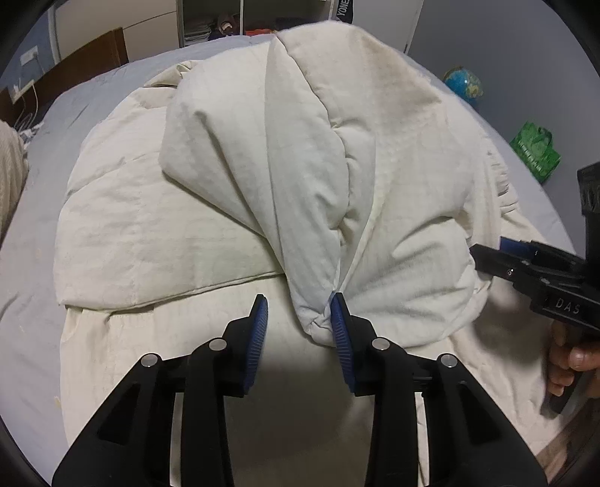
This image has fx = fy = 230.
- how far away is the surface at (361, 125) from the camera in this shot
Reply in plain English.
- Measured from the camera, the surface at (361, 125) is 11.1 centimetres away.
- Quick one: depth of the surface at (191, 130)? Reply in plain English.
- In camera coordinates, the surface at (191, 130) has a depth of 11.4 centimetres.
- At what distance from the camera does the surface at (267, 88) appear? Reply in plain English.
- The z-distance from the camera to the surface at (267, 88) is 10.9 centimetres.
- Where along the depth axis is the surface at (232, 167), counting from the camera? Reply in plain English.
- The distance between the lens and the surface at (232, 167) is 11.4 centimetres.
